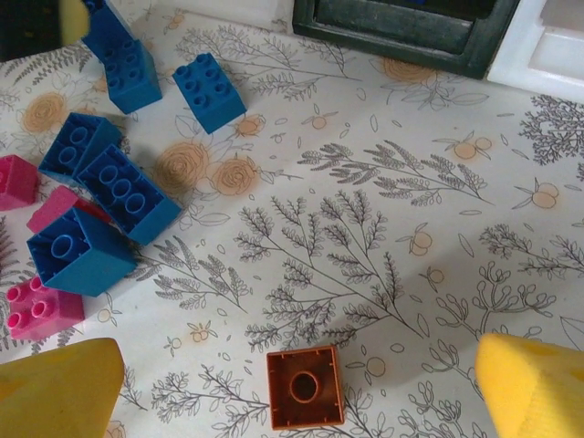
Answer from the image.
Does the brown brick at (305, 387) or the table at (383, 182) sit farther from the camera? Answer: The table
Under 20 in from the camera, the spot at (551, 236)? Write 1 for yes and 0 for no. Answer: 1
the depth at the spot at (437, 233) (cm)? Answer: 19.1 cm
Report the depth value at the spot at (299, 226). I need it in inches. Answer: 8.2 in
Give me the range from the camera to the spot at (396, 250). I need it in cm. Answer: 19.2 cm
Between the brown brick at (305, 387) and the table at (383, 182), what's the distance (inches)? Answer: 4.6 in
